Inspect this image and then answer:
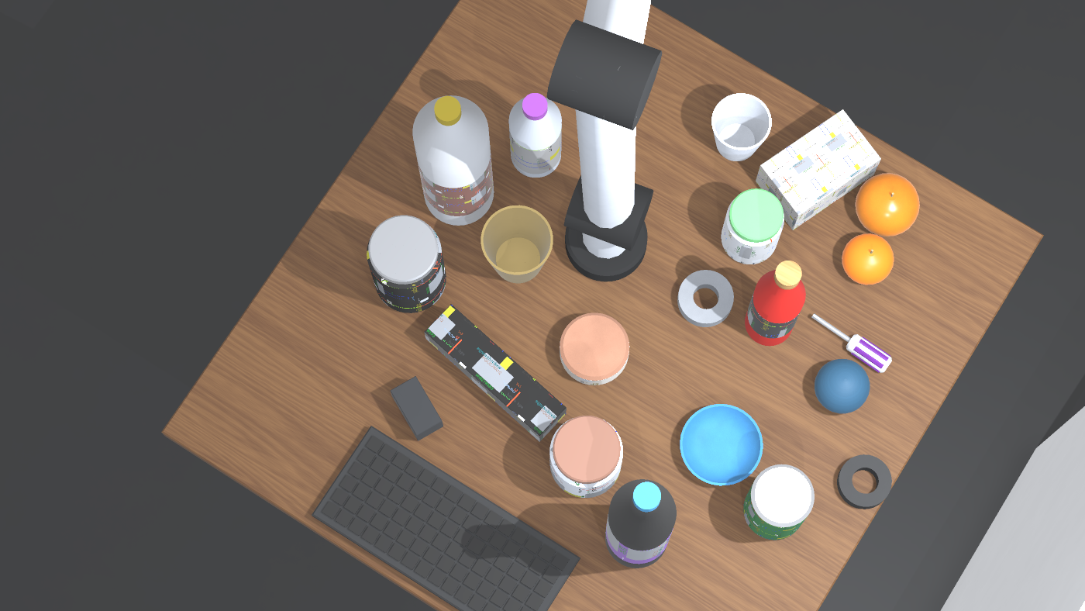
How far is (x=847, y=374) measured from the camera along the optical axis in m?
2.61

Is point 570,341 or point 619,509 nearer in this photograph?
point 619,509

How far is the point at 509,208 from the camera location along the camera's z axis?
2644 mm

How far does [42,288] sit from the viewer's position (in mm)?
3646

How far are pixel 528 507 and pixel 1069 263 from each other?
1.39 m

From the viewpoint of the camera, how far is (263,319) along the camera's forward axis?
8.865 feet

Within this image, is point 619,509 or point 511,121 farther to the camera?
point 511,121

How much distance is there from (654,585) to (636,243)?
0.42 meters

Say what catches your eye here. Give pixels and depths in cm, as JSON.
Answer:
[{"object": "box", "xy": [495, 372], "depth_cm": 264.5}]

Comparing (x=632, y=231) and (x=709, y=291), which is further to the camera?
(x=709, y=291)

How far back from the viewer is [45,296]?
3642 millimetres

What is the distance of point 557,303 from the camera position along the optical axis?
270.6 centimetres

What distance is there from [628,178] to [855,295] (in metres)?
0.49

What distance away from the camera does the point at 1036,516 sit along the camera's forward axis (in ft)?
9.87

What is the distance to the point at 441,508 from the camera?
8.613 ft

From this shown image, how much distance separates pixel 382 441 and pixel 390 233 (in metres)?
0.26

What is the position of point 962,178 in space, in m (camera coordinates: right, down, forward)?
(0.709, -0.214, 3.687)

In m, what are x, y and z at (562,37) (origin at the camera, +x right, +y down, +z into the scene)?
(0.025, -0.343, 2.793)
